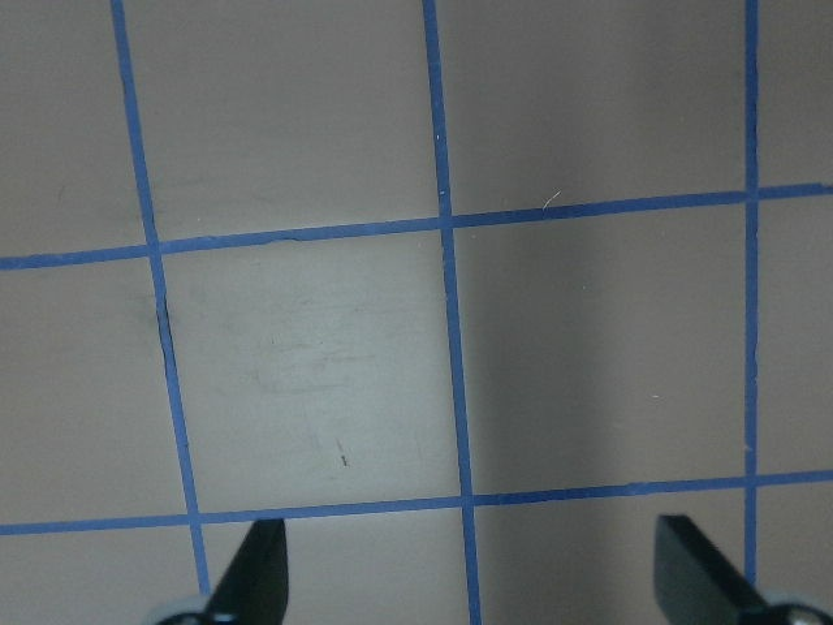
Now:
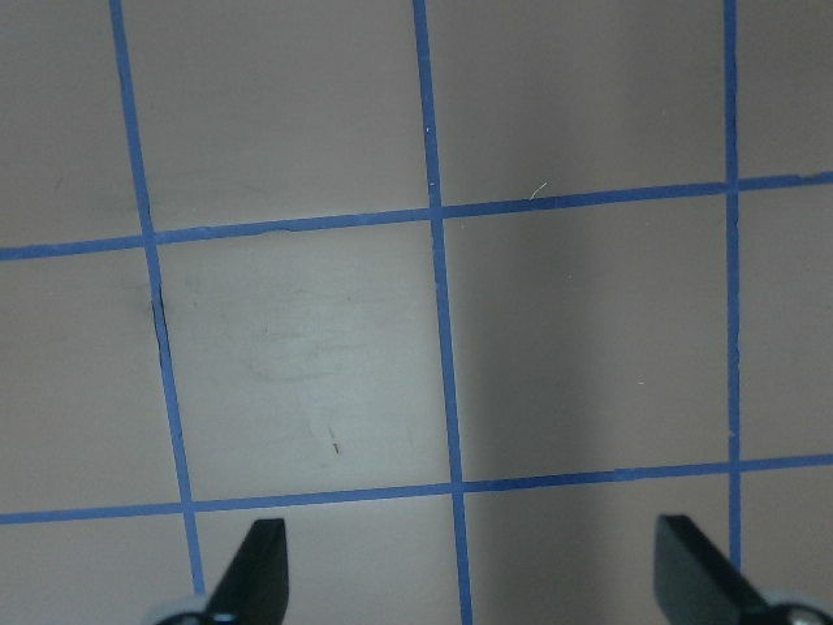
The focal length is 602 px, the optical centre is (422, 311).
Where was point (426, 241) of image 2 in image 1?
[436, 251]
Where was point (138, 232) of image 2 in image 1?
[142, 242]
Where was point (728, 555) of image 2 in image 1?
[741, 567]
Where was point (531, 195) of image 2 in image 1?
[544, 205]
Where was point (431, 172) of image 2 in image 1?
[441, 181]
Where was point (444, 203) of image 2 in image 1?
[454, 213]
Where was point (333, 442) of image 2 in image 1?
[341, 454]
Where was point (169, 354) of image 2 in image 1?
[175, 365]
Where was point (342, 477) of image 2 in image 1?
[350, 489]
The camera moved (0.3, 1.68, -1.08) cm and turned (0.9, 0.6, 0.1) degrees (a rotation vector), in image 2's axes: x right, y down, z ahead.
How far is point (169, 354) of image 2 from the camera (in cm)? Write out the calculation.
In image 1: (175, 365)
Lens distortion: small
With the camera's turn undone = (175, 365) rotated by (-0.9, -0.6, -0.1) degrees = (167, 375)
Parallax in y = 375 - 354 = 21 px
Pixels from centre = 375 - 311 = 64 px
Depth = (focal length * move down - pixels from centre * move ahead) / parallax = (602 * 1.68 - 64 * (-1.08)) / 21 = (1011.36 - (-69.12)) / 21 = 1080.48 / 21 = 51.5 cm
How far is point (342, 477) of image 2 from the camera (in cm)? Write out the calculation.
In image 1: (350, 489)
Lens distortion: small
With the camera's turn undone = (350, 489) rotated by (-0.9, -0.6, -0.1) degrees = (344, 500)
Parallax in y = 500 - 477 = 23 px
Pixels from centre = 500 - 311 = 189 px
Depth = (focal length * move down - pixels from centre * move ahead) / parallax = (602 * 1.68 - 189 * (-1.08)) / 23 = (1011.36 - (-204.12)) / 23 = 1215.48 / 23 = 52.8 cm
